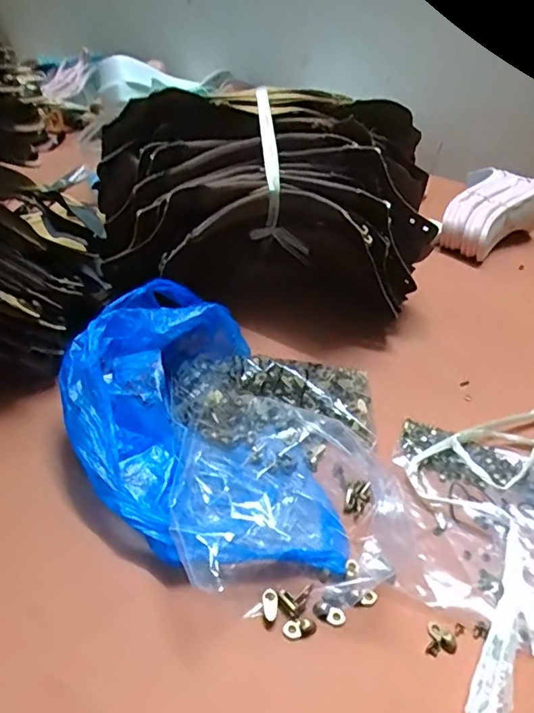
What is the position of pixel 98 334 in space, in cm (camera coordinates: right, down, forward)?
(-12.4, -1.6, 39.6)

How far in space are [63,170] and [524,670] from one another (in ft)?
2.630

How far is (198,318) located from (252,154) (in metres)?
0.180

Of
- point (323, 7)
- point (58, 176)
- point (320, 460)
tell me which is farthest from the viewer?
point (323, 7)

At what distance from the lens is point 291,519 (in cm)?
35.5

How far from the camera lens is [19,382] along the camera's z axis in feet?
1.428

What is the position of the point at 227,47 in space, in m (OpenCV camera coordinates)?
(-0.092, -0.719, 1.255)

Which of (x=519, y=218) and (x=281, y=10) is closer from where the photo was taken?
(x=519, y=218)

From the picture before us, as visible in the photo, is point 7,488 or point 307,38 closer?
point 7,488

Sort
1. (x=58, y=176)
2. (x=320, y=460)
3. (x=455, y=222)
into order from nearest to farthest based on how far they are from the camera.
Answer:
(x=320, y=460) → (x=455, y=222) → (x=58, y=176)

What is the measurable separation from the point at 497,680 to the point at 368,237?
330 mm

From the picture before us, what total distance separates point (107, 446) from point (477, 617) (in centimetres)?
24.6

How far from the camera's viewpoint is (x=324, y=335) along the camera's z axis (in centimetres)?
63.6

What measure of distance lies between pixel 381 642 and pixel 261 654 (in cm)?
6.8

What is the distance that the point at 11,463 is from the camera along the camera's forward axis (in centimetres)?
39.4

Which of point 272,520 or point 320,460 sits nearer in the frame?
point 272,520

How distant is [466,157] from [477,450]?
2.550ft

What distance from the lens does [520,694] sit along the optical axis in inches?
11.12

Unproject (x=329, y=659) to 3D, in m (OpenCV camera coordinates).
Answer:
(0.034, 0.164, 0.290)

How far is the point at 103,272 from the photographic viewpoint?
0.504 metres

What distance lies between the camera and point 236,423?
42.1 centimetres

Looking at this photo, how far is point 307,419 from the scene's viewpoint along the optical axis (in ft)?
1.386

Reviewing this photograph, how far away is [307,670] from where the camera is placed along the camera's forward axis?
286mm
